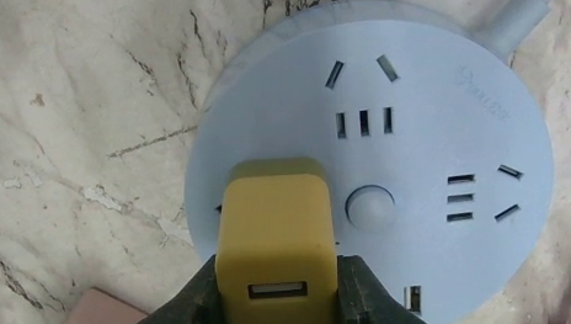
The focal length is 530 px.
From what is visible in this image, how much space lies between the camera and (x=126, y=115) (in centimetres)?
17.2

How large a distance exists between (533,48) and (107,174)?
14.3 centimetres

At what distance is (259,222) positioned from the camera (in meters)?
0.116

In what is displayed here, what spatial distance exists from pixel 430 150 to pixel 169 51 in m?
0.082

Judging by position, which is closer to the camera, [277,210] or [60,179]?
[277,210]

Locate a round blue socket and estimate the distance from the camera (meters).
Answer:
[403,157], 0.139 meters

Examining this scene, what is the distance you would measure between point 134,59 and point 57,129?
0.118ft

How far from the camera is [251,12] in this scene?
158 millimetres

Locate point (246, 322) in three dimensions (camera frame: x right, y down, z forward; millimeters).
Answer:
(-8, 34, 113)

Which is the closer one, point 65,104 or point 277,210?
point 277,210

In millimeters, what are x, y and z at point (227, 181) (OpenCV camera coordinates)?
(-16, 5, 145)

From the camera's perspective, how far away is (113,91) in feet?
0.555

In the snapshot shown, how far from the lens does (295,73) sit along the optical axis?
0.134m

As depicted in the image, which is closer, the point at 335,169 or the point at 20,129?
the point at 335,169

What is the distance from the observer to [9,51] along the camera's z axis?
16.4cm

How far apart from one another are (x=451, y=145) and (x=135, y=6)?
0.097 meters

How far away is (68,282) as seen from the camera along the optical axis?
0.664ft

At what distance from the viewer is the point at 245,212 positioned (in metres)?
0.119
